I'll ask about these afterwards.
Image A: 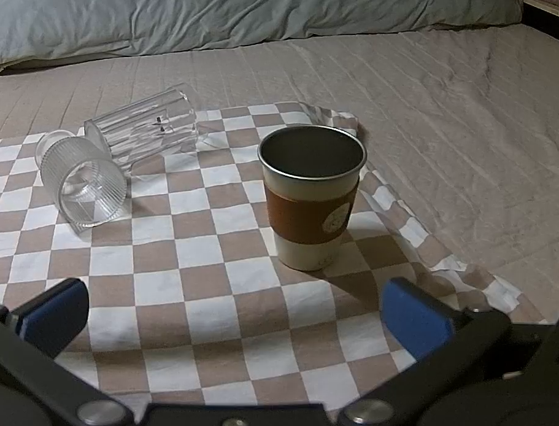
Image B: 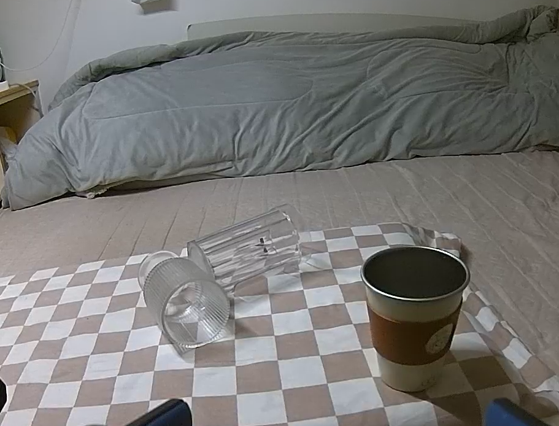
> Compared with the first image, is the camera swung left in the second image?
Yes.
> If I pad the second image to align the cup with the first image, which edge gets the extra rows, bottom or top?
Bottom.
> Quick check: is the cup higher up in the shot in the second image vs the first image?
No.
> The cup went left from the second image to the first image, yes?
Yes.
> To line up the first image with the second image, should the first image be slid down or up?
Down.
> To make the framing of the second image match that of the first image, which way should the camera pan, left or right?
Right.
